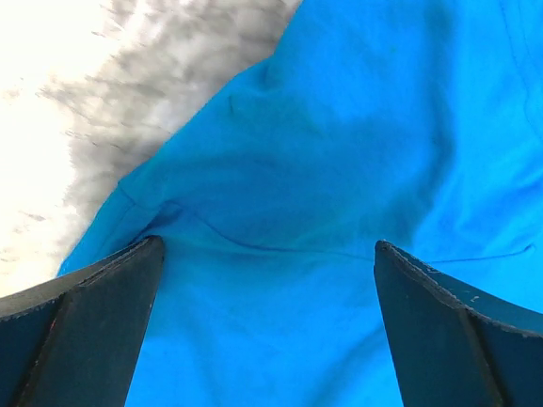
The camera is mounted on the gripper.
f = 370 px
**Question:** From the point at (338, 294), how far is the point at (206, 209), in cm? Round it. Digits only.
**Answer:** 8

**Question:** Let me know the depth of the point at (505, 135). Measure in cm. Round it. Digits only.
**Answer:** 18

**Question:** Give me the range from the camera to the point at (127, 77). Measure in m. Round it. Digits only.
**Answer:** 0.13

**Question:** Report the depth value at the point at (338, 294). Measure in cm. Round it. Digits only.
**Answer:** 18

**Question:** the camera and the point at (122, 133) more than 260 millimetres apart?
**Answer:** No.

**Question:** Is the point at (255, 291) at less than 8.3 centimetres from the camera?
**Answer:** No.

